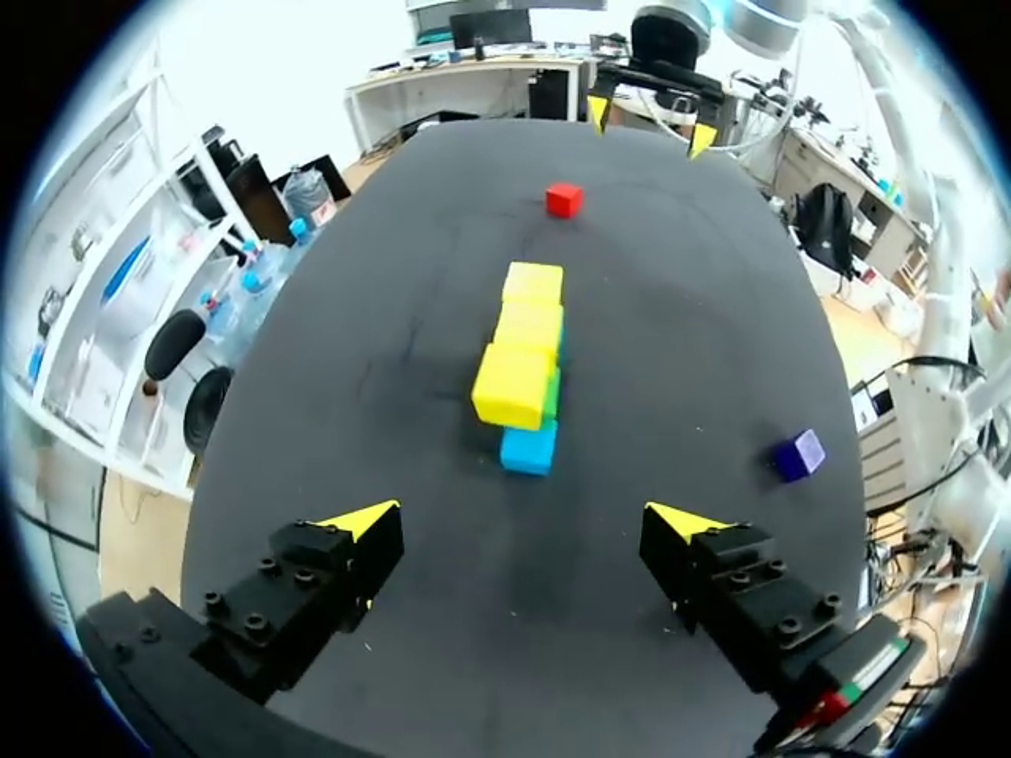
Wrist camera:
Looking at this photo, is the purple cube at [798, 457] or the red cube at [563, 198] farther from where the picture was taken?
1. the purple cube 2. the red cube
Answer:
2
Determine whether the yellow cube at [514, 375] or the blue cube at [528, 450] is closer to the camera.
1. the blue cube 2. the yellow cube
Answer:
2
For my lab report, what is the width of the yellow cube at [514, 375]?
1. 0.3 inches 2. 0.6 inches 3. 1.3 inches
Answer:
3
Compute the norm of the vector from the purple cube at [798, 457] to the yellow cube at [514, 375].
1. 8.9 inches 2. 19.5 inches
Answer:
1
